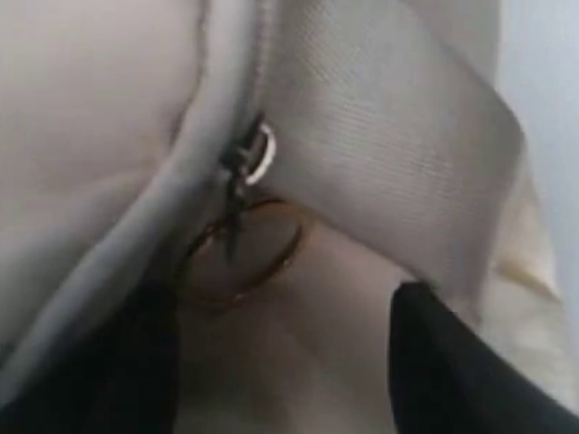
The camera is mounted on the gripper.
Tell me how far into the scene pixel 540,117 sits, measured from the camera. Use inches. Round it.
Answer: 10 in
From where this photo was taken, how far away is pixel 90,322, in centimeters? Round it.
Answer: 10 cm
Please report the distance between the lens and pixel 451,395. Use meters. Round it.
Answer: 0.09 m
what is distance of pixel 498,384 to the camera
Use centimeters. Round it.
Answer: 9 cm
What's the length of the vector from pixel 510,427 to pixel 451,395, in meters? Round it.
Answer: 0.01 m
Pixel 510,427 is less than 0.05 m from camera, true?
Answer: no
